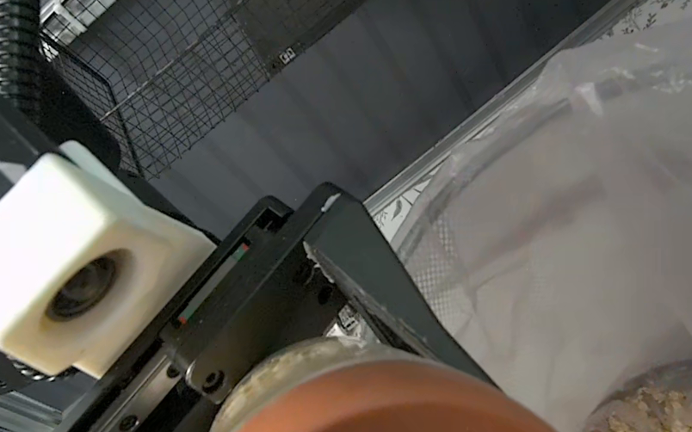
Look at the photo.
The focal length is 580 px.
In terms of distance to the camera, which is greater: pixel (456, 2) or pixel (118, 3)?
pixel (456, 2)

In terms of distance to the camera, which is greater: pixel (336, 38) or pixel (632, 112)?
pixel (336, 38)

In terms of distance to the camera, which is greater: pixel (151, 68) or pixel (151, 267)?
pixel (151, 68)

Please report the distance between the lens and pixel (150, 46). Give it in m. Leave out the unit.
0.587

